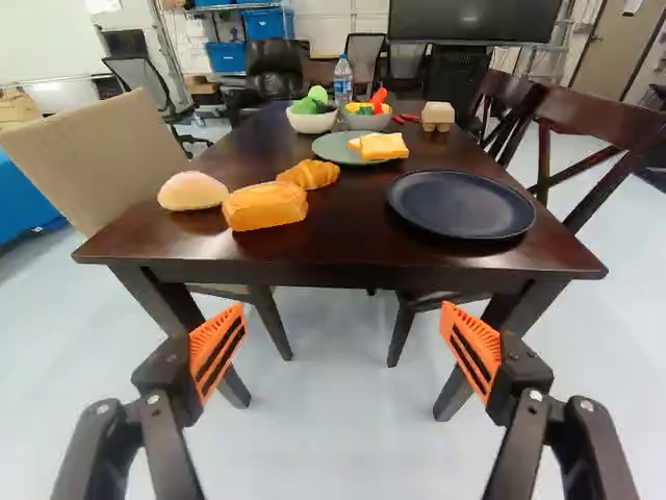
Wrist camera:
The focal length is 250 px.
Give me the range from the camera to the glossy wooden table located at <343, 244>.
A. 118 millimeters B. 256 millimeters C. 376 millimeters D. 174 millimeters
C.
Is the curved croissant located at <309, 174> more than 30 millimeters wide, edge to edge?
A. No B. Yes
B.
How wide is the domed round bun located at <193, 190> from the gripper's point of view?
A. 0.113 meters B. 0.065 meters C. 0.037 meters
B.
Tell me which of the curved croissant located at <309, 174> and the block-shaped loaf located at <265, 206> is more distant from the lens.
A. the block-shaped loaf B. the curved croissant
B.
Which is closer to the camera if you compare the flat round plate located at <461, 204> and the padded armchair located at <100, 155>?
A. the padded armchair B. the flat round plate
B.
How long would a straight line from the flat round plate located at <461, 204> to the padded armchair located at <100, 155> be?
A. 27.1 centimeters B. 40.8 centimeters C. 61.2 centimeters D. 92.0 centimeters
D.
